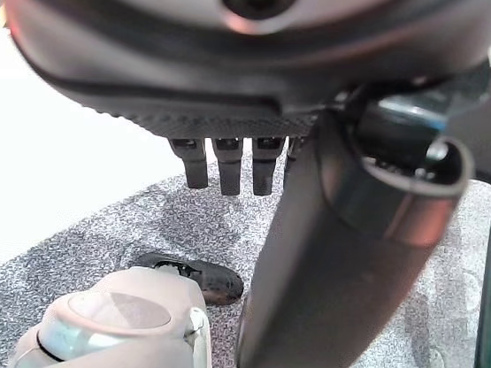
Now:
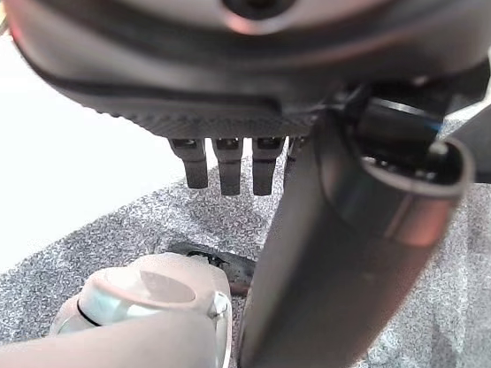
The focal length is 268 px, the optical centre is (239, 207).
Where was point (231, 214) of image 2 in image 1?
[201, 221]
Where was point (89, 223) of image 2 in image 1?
[47, 238]
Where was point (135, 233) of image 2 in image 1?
[99, 245]
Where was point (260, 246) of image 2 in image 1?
[232, 251]
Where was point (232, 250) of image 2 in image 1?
[203, 258]
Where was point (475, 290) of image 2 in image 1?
[442, 282]
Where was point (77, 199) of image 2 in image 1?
[33, 213]
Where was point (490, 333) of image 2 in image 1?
[460, 323]
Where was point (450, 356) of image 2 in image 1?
[424, 349]
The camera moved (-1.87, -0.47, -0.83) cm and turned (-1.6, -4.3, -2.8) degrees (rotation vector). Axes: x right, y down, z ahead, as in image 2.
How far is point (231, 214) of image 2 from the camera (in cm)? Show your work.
In image 1: (201, 221)
Lens distortion: small
Corrected for the turn = (201, 221) rotated by (1.6, 4.3, 2.8) degrees = (221, 212)
Shift in x = 221 - 231 = -10 px
Pixels from centre = 221 - 239 = -18 px
Depth = (focal length * move right - pixels from centre * move ahead) / shift = (268 * (-1.87) - (-18) * (-0.83)) / (-10) = (-501.16 - 14.94) / (-10) = -516.1 / (-10) = 51.6 cm
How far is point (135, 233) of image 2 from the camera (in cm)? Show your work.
In image 1: (99, 245)
Lens distortion: small
Corrected for the turn = (99, 245) rotated by (1.6, 4.3, 2.8) degrees = (123, 230)
Shift in x = 123 - 135 = -12 px
Pixels from centre = 123 - 239 = -116 px
Depth = (focal length * move right - pixels from centre * move ahead) / shift = (268 * (-1.87) - (-116) * (-0.83)) / (-12) = (-501.16 - 96.28) / (-12) = -597.44 / (-12) = 49.8 cm
